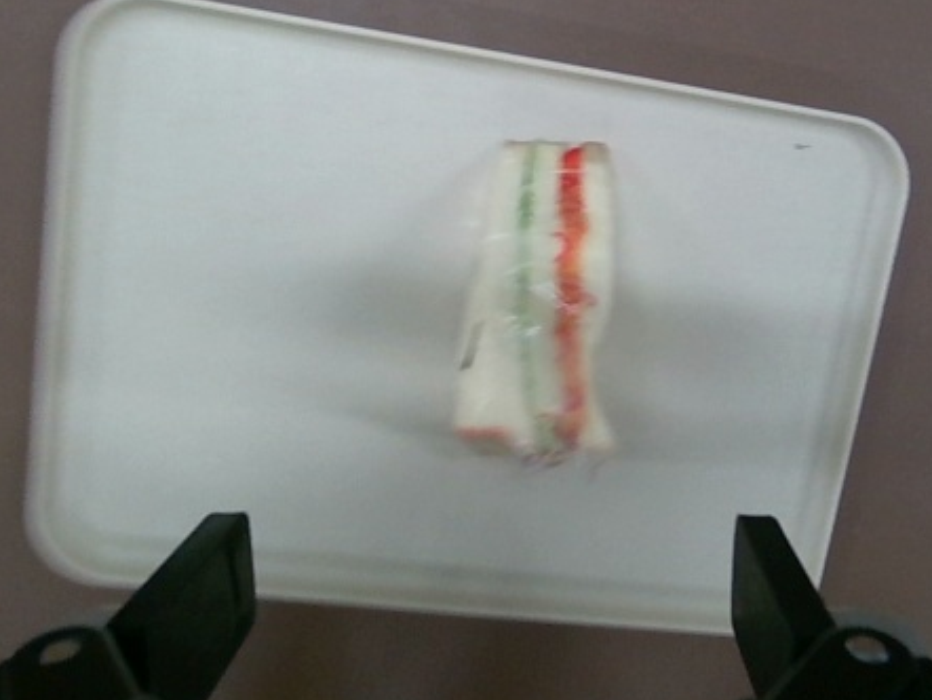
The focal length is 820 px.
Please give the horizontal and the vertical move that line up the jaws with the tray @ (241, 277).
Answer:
It needs 129 millimetres left and 13 millimetres up.
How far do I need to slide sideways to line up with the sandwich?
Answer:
My estimate is 4 millimetres right.
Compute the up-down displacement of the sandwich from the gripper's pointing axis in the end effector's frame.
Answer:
Estimate: 4 millimetres up.
